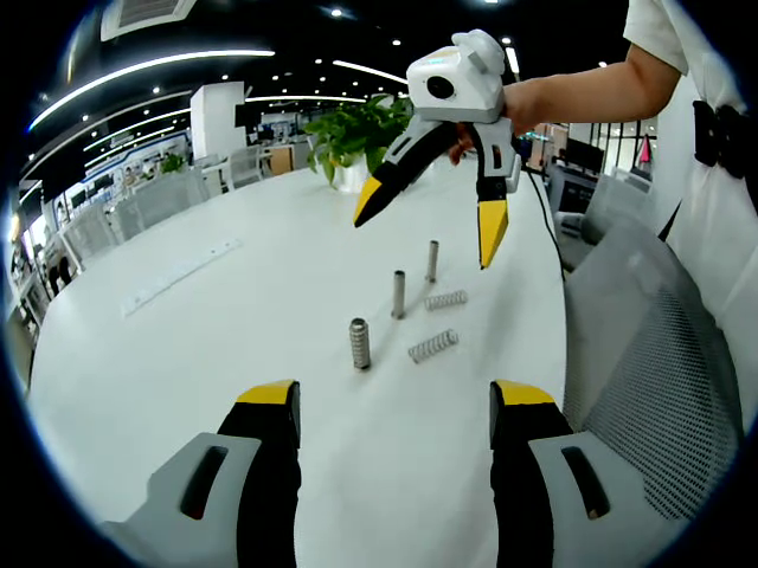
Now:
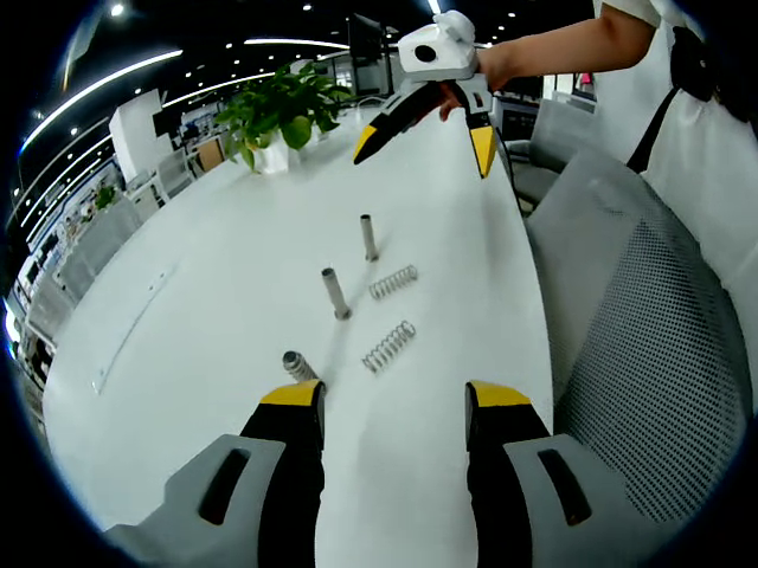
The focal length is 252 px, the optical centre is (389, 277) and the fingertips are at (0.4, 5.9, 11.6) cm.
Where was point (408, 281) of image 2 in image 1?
[458, 302]
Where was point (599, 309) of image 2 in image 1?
[618, 369]
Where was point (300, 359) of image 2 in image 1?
[365, 326]
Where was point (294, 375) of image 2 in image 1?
[354, 339]
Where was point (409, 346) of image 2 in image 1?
[450, 350]
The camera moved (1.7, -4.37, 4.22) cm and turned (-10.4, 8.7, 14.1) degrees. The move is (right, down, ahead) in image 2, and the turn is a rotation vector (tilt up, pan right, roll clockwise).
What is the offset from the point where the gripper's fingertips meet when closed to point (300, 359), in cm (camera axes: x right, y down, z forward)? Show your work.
Match in image 1: (365, 326)
Lens distortion: too large to triangulate
Depth by eye: about 15.2 cm
Right of the camera: about -5.9 cm
Down from the camera: about 5.4 cm
From the fingertips = (right, down, depth) - fingertips = (-5.9, 5.4, 15.2) - (0.4, 5.9, 11.6) = (-6.3, -0.5, 3.6) cm
Between the fingers? no
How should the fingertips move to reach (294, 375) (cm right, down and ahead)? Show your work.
Match in image 1: (354, 339)
Lens distortion: too large to triangulate
Depth by eye: about 15.5 cm
Right of the camera: about -6.6 cm
Down from the camera: about 6.8 cm
From the fingertips = (right, down, depth) - fingertips = (-6.6, 6.8, 15.5) - (0.4, 5.9, 11.6) = (-7.0, 0.9, 3.9) cm
Between the fingers? no
